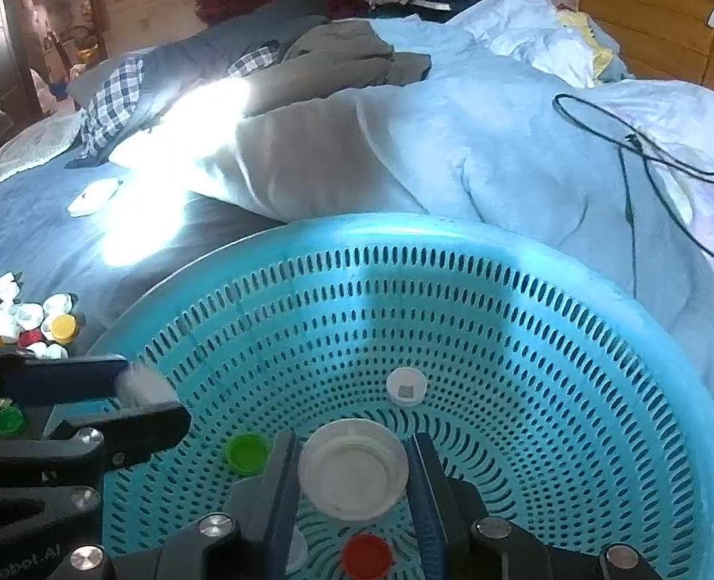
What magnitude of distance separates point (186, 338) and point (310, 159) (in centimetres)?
36.3

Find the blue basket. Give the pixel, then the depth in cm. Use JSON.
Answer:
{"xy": [601, 296], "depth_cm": 24.6}

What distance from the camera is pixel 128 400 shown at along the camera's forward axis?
0.470 feet

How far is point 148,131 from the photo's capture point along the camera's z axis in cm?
72.3

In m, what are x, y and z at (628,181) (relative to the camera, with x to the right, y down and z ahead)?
(0.284, -0.120, 0.383)

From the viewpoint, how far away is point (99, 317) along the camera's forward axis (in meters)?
0.40

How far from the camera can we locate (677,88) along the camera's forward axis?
54.4 centimetres

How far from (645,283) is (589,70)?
68.8 cm

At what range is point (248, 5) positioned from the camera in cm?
131.0

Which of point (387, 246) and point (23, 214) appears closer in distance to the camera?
point (387, 246)

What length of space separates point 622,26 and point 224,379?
1.43 meters

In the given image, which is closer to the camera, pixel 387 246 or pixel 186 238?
pixel 387 246

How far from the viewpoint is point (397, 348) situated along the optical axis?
33.6cm

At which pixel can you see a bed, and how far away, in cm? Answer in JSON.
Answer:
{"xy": [3, 239], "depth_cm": 55.6}

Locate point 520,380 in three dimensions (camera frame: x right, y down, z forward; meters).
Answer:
(0.122, 0.065, 0.301)

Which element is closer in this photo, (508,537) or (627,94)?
(508,537)

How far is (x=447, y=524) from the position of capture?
0.08 metres

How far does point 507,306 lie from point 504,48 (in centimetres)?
92.7

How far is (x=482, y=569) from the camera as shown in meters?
0.07
